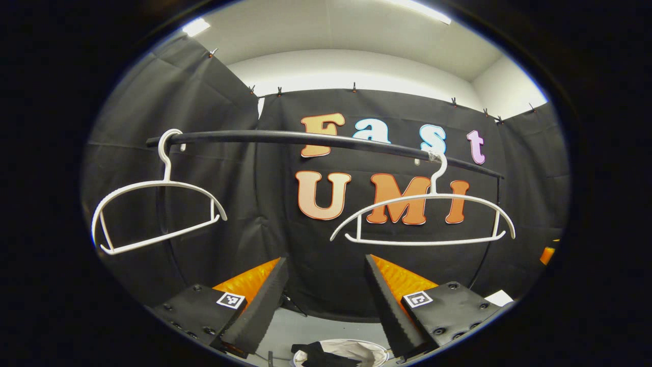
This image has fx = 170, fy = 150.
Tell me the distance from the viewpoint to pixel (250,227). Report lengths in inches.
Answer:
32.9 inches
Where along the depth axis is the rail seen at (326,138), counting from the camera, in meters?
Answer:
0.211 meters
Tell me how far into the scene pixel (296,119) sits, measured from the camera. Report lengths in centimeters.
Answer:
102.4 centimeters
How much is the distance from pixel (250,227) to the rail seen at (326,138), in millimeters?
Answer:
836 millimeters
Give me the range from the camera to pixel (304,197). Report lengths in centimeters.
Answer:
91.1 centimeters
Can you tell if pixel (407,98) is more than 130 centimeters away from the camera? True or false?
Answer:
false
